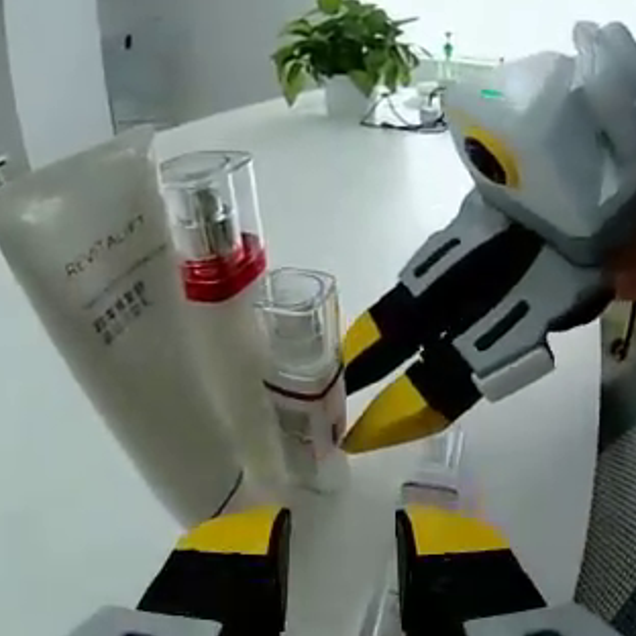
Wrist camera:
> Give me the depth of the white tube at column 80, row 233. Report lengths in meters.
~0.099 m
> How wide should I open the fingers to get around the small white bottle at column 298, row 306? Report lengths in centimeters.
~3.1 cm
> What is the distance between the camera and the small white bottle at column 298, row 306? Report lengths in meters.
~0.153 m
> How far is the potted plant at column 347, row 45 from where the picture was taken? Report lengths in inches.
~36.7 in
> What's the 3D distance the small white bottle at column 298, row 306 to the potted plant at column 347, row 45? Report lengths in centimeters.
~102.4 cm
